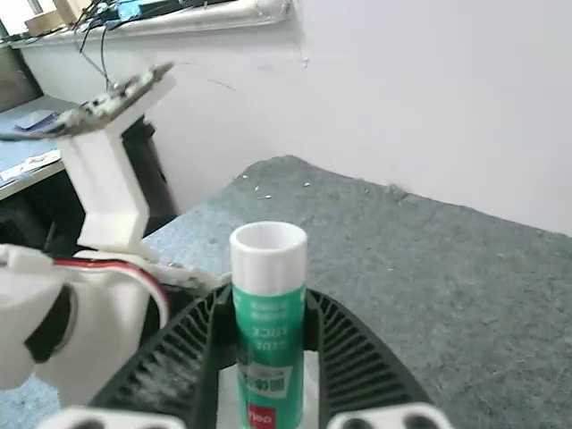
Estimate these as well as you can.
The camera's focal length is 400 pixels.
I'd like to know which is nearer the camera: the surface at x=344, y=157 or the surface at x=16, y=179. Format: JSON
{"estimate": "surface at x=344, y=157"}
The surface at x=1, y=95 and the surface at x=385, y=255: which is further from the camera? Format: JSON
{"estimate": "surface at x=1, y=95"}
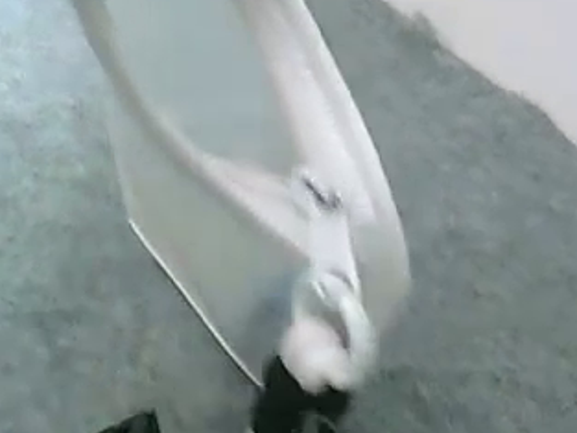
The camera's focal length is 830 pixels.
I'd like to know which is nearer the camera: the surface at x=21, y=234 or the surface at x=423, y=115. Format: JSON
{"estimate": "surface at x=21, y=234"}
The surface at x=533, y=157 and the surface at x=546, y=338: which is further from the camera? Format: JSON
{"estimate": "surface at x=533, y=157"}
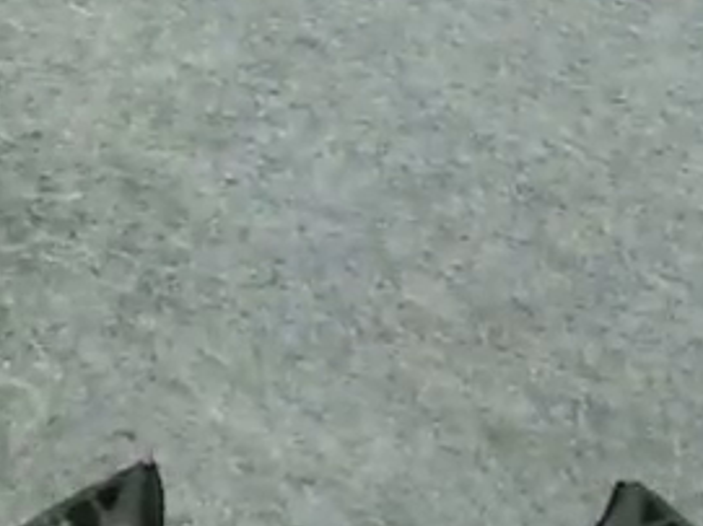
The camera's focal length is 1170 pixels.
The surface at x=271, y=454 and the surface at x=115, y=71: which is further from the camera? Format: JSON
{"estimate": "surface at x=115, y=71"}
